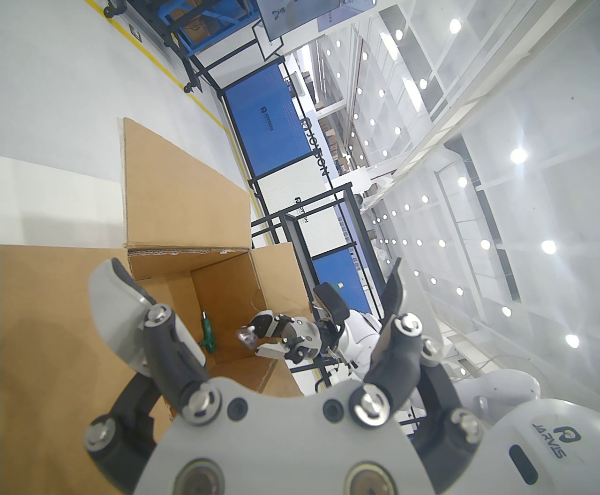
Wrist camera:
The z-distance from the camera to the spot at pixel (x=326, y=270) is 122.5 inches.
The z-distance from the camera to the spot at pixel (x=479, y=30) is 107.6 inches.
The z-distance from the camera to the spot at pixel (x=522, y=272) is 145.2 inches.
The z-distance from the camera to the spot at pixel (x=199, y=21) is 90.4 inches.
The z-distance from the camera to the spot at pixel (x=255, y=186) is 127.3 inches.
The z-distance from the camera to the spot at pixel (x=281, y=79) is 120.2 inches.
